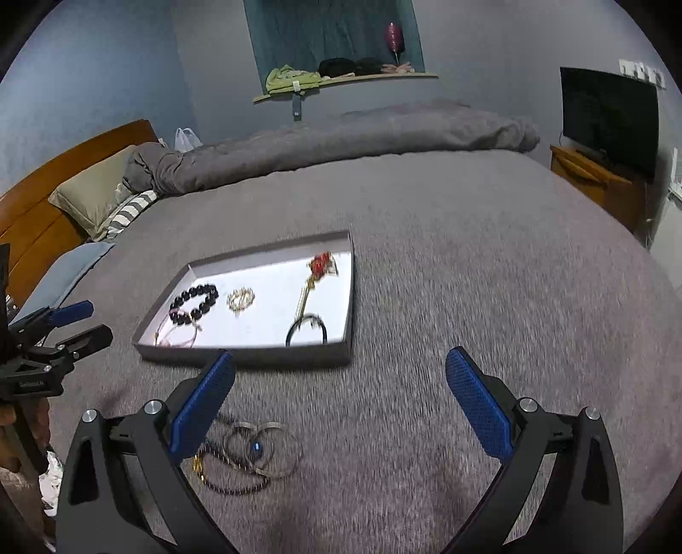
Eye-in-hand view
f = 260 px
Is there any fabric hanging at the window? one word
Yes
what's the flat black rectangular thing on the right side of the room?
It's a flat screen, like a TV or monitor.
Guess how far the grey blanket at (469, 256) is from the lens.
0.309 m
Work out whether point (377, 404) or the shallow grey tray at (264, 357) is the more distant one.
The shallow grey tray at (264, 357)
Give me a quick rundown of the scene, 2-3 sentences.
A bedroom with a large grey-covered bed, on which a shallow grey tray with a white inside holds some bracelets and other jewellery. More bracelets lie in a pile on the cover near the gripper's blue-padded jaws. Pillows and a wooden headboard are on the left, and a black screen stands on the right.
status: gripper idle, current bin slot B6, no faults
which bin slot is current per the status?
The current bin slot is B6.
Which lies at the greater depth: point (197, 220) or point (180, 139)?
Point (180, 139)
